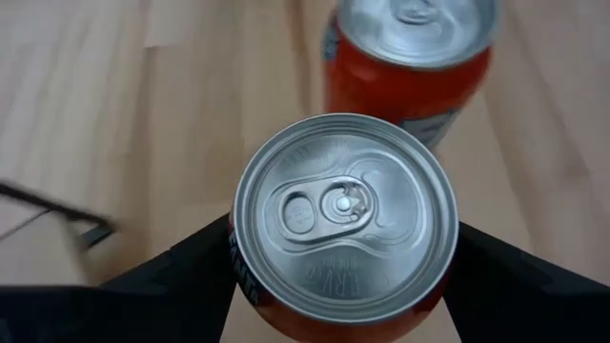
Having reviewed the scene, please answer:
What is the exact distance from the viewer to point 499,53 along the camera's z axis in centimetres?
24.3

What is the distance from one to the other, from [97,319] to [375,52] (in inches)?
3.89

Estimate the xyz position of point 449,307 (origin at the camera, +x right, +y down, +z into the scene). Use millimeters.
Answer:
(41, 39, 89)

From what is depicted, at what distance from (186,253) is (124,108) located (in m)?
0.234

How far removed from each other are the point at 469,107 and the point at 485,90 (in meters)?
0.021

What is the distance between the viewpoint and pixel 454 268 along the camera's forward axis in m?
0.084

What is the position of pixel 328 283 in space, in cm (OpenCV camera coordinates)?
(0.5, 2.5, 7.1)

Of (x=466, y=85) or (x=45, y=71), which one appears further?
(x=45, y=71)

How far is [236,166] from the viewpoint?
0.226 m

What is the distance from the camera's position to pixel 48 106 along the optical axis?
10.39 inches

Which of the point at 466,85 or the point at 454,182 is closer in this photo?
the point at 466,85

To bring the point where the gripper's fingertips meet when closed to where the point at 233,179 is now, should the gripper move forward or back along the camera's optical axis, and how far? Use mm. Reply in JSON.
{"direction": "forward", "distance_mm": 113}

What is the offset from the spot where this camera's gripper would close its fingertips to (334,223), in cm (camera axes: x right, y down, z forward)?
(-0.4, -0.7, -3.3)

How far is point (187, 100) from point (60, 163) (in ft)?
0.360

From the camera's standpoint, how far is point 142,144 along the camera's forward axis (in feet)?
0.790

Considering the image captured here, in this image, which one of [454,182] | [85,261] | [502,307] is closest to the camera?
[502,307]

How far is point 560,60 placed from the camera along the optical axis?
0.772ft

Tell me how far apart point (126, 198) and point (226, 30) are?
170 mm

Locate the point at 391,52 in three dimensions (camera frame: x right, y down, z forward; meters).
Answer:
(0.028, -0.040, 0.101)

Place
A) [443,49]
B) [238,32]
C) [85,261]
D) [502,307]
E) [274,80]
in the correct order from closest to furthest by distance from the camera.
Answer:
[502,307] < [443,49] < [85,261] < [274,80] < [238,32]

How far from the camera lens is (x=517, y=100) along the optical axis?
0.741ft

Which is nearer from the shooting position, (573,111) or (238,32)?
(573,111)

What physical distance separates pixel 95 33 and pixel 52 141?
11.7 centimetres

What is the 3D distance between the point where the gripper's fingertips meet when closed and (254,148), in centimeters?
13.6

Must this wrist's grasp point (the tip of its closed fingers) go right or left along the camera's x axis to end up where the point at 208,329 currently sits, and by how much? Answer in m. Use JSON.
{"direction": "left", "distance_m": 0.034}

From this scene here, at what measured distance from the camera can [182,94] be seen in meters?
0.256

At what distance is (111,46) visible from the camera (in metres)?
0.285
